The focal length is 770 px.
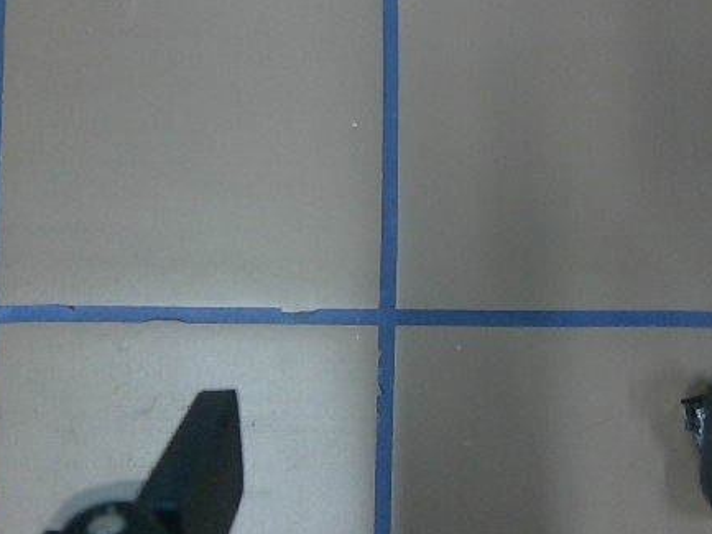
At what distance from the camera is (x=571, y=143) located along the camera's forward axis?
1.478ft

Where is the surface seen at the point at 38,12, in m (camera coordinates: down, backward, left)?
(-0.153, -0.468, 0.190)

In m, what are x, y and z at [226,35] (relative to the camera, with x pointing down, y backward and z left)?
(-0.139, -0.462, 0.078)

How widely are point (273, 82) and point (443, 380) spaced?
20.4cm

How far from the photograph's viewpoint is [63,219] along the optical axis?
470 mm

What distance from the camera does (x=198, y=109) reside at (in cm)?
46.4

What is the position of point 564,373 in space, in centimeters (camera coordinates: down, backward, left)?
(6.3, -45.3, -12.4)

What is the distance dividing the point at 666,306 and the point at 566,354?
6.7cm

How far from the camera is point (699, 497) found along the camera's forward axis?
1.477ft

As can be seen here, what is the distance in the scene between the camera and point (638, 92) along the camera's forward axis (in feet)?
1.468

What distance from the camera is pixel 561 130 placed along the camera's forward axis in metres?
0.451

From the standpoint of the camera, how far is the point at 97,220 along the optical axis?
0.468m

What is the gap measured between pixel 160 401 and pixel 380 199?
17.6cm

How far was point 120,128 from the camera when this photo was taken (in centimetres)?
46.7

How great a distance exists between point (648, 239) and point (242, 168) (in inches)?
9.71

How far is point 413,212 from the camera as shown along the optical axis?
1.499 ft

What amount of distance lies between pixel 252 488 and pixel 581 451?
7.67 inches

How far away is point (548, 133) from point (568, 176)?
0.028 m
